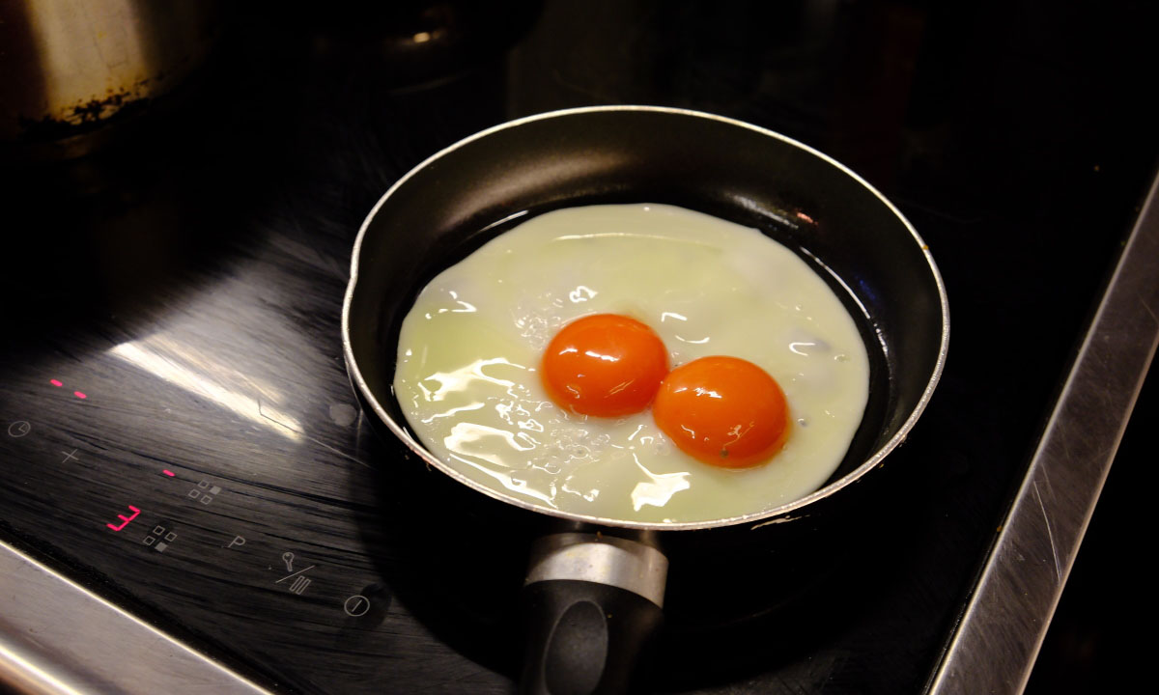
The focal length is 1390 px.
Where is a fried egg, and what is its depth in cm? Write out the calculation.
Pixel: (686, 315)
Edges: (398, 360), (867, 364)
Size in the image = √((867 - 398)² + (364 - 360)²) = 469 px
Physical size ≈ 15.7 cm
Depth = focal length · physical size / size in the image = 1390 · 15.7 / 469 = 46.5 cm
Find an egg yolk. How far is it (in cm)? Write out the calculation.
Pixel: (722, 411)
Edges: (656, 393), (786, 430)
Size in the image = √((786 - 656)² + (430 - 393)²) = 135 px
Physical size ≈ 4.2 cm
Depth = focal length · physical size / size in the image = 1390 · 4.2 / 135 = 43.2 cm
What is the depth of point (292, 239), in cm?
50.4
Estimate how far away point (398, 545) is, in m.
0.411
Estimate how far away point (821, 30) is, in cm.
61.7
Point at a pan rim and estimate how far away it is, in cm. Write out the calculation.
Pixel: (607, 521)
Edges: (342, 303), (940, 377)
Size in the image = √((940 - 342)² + (377 - 303)²) = 603 px
Physical size ≈ 16.6 cm
Depth = focal length · physical size / size in the image = 1390 · 16.6 / 603 = 38.3 cm
